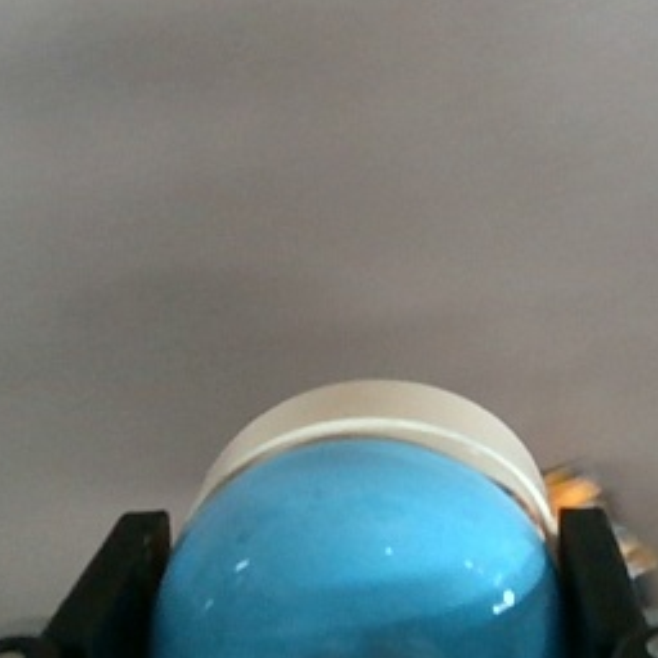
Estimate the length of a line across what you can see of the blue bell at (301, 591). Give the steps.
Actual size: about 5.2 cm
Opposite edges: (160, 591), (559, 591)
Size in the image = 559 - 160 = 399 px
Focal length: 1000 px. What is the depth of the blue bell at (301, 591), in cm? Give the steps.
Depth = focal length * actual size / size in the image = 1000 * 5.2 / 399 = 13.0 cm
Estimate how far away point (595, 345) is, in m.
0.28
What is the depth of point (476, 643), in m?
0.12
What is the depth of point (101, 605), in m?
0.13
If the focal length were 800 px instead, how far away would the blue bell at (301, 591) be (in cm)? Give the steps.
Depth = focal length * actual size / size in the image = 800 * 5.2 / 399 = 10.4 cm
